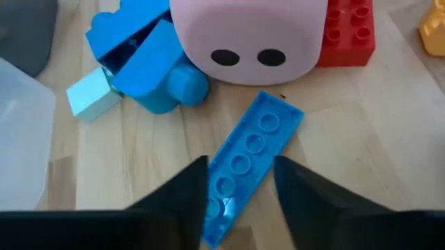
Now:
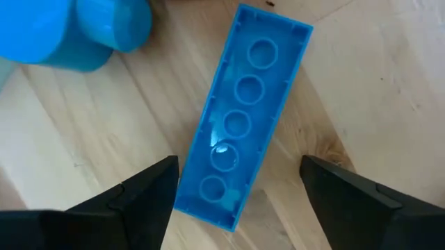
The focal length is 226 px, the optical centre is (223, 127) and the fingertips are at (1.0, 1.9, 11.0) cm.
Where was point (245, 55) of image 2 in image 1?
[257, 121]
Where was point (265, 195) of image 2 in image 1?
[251, 231]
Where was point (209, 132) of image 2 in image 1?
[220, 165]
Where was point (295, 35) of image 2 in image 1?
[292, 115]
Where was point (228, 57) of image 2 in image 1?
[246, 120]
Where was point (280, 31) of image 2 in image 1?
[283, 111]
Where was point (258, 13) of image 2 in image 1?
[270, 97]
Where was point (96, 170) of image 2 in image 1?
[134, 180]
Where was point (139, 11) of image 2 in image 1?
[201, 85]
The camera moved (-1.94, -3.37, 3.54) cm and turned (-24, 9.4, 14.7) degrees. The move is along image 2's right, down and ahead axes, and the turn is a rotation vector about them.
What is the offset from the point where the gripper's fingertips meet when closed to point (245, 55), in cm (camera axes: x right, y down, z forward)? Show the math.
Same point in image 1: (257, 121)
Lens distortion: small
With the camera's turn undone = (257, 121) rotated by (24, -9.4, -14.7) degrees = (205, 16)
Shift in x = 205 - 245 = -40 px
Pixels from centre = 205 - 223 = -18 px
Depth = (focal length * move right - pixels from centre * move ahead) / shift = (226 * (-1.94) - (-18) * 3.54) / (-40) = (-438.44 - (-63.72)) / (-40) = -374.72 / (-40) = 9.4 cm
Right of the camera = (x - centre x) * depth / focal length = (245 - 223) * 9.4 / 226 = 0.9 cm
Down from the camera = (y - centre y) * depth / focal length = (55 - 127) * 9.4 / 226 = -3.0 cm
Offset = (right, down, depth) - fingertips = (0.9, -3.0, 9.4) - (1.0, 1.9, 11.0) = (-0.1, -4.9, -1.6) cm
Is that point where the fingertips would close? no
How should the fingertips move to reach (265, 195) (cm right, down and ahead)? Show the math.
Same point in image 1: (251, 231)
Lens distortion: small
With the camera's turn undone = (251, 231) rotated by (24, -9.4, -14.7) degrees = (224, 125)
Shift in y = 125 - 195 = -70 px
Pixels from centre = 125 - 127 = -2 px
Depth = (focal length * move down - pixels from centre * move ahead) / shift = (226 * (-3.37) - (-2) * 3.54) / (-70) = (-761.62 - (-7.08)) / (-70) = -754.54 / (-70) = 10.8 cm
Right of the camera = (x - centre x) * depth / focal length = (265 - 223) * 10.8 / 226 = 2.0 cm
Down from the camera = (y - centre y) * depth / focal length = (195 - 127) * 10.8 / 226 = 3.2 cm
Offset = (right, down, depth) - fingertips = (2.0, 3.2, 10.8) - (1.0, 1.9, 11.0) = (1.0, 1.3, -0.2) cm
Is that point where the fingertips would close? maybe
